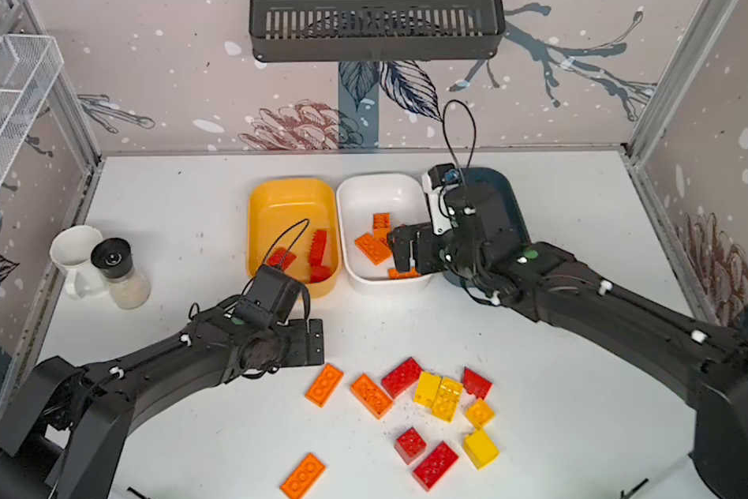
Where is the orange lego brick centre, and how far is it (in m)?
(364, 388), 0.898 m
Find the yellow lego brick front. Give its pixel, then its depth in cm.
(480, 449), 82.7 cm
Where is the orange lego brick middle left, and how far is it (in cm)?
(326, 381), 90.3 cm
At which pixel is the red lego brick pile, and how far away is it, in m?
(396, 381), 0.892 m
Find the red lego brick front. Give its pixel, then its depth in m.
(433, 469), 0.816 m
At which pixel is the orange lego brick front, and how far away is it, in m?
(303, 477), 0.814 m
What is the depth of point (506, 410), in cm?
88.7
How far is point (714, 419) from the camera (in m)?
0.447
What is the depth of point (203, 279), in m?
1.036
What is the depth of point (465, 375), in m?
0.897
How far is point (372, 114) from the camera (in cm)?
120.7
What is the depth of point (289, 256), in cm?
103.8
